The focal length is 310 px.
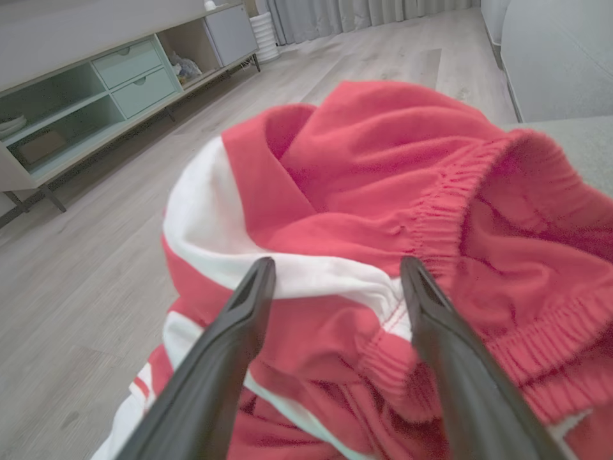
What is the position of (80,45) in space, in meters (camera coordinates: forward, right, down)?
(1.795, -1.225, -1.007)

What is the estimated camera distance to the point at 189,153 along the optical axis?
1.636 metres

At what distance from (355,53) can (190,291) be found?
2667 mm

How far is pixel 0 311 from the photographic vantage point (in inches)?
40.13

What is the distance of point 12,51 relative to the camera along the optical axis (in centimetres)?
153.3

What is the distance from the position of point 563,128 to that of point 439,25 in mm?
2855

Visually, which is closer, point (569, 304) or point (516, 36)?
point (569, 304)

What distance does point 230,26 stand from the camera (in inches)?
93.78

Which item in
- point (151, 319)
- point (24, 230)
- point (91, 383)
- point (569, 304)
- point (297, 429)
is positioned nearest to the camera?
point (569, 304)

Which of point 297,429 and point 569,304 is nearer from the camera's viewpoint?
point 569,304

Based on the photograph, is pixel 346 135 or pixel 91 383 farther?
pixel 91 383

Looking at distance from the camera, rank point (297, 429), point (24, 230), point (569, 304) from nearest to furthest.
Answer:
point (569, 304) < point (297, 429) < point (24, 230)

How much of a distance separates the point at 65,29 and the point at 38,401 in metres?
1.894

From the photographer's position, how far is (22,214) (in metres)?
1.635

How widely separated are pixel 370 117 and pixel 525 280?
0.088m

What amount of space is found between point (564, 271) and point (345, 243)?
68 millimetres

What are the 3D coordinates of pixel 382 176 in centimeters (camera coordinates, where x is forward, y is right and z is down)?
(12.5, 3.1, -2.2)

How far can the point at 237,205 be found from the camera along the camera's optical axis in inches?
4.82

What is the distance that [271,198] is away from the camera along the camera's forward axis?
127 millimetres

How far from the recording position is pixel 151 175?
1555mm

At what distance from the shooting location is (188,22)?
2.119 m

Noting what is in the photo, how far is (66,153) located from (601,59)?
1.958 meters

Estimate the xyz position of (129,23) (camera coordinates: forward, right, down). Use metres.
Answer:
(2.039, -1.096, -1.283)
